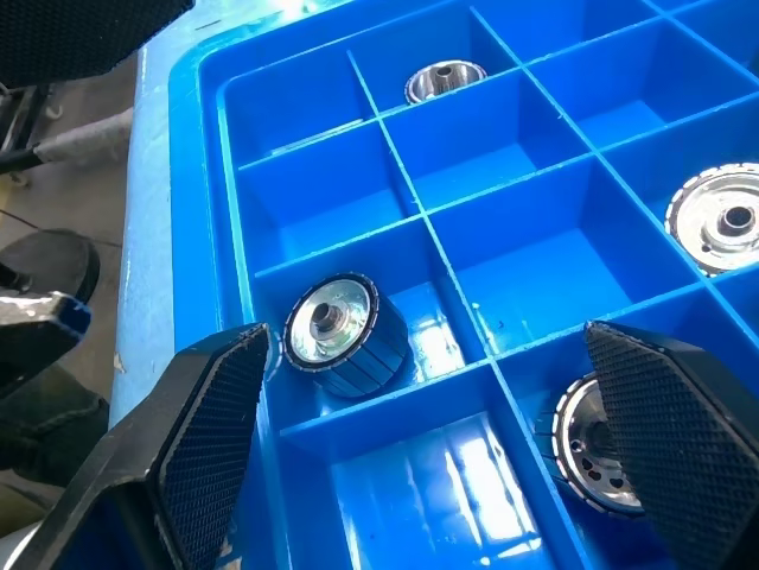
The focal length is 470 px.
If the image were cropped to keep only x < width / 2, would the blue tray seen at x=499, y=204 be cut out?
A) no
B) yes
B

Suppose two grippers wait at opposite side edges of the image. Which one, right or left, has the shorter reach to the blue tray seen at x=499, y=204?
A) left
B) right
B

